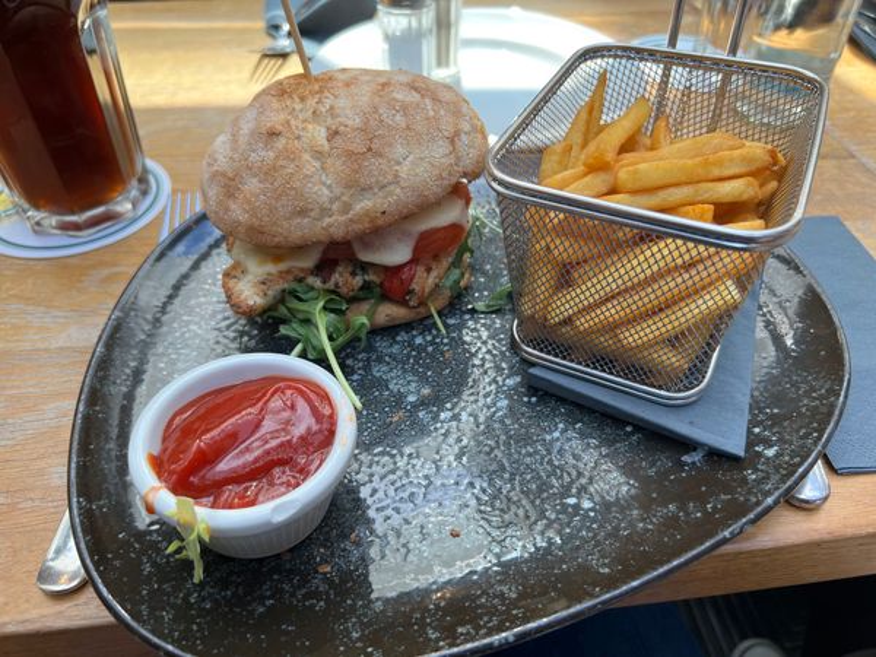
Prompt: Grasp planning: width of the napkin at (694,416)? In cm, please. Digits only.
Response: 7.9

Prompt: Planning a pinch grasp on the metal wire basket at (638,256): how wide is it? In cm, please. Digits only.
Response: 10.8

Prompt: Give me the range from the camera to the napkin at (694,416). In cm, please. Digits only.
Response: 34.7

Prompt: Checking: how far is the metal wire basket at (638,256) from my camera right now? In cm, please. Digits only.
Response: 34.2

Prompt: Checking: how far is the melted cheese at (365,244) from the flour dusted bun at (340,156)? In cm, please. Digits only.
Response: 4.0

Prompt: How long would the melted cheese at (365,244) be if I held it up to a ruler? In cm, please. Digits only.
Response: 9.6

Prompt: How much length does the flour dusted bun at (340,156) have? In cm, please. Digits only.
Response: 11.2

